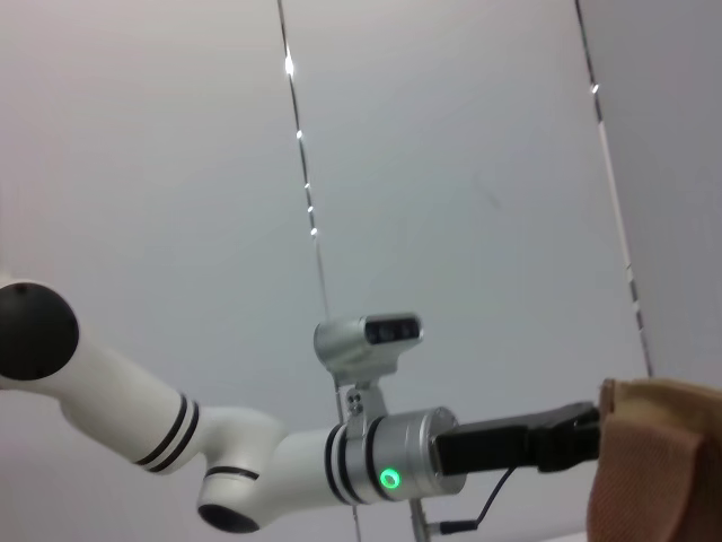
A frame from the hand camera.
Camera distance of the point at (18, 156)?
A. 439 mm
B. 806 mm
B.
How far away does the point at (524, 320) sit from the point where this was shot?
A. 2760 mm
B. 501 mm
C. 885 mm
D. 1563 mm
C.
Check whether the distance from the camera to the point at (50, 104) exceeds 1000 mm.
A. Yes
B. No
B.
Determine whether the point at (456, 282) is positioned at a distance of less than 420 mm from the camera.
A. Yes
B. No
B.
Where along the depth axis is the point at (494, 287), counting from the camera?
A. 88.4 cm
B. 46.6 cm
A.
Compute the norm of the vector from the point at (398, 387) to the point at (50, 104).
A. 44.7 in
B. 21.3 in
B.
